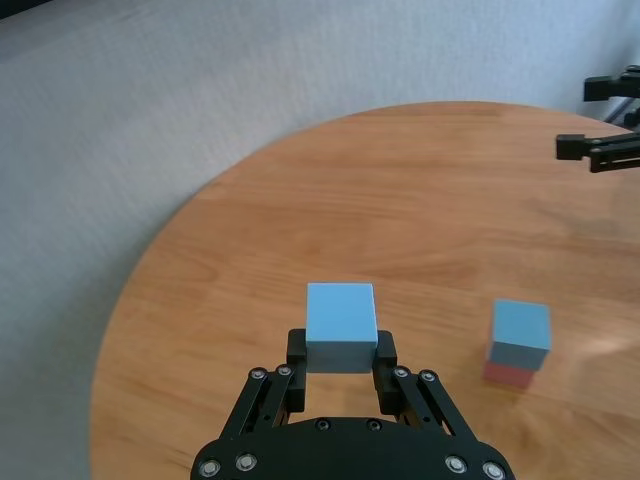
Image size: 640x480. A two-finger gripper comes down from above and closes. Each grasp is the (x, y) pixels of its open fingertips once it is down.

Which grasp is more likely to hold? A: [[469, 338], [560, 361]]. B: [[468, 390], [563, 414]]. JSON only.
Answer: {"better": "A", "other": "misses"}

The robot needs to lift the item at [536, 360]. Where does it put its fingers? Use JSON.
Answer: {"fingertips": [[469, 340], [559, 355]]}

